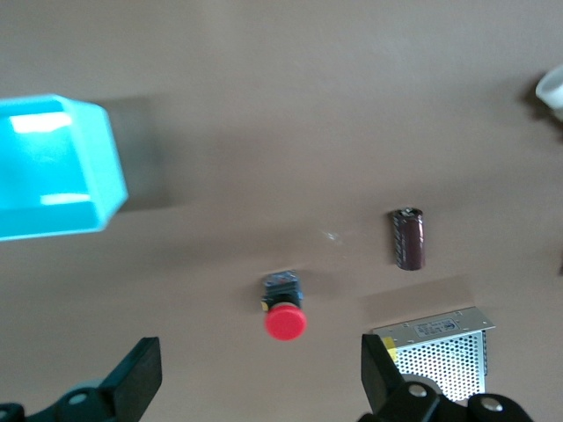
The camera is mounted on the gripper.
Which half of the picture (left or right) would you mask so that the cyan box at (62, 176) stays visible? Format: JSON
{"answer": "right"}
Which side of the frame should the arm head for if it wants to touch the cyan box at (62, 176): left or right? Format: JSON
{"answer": "left"}
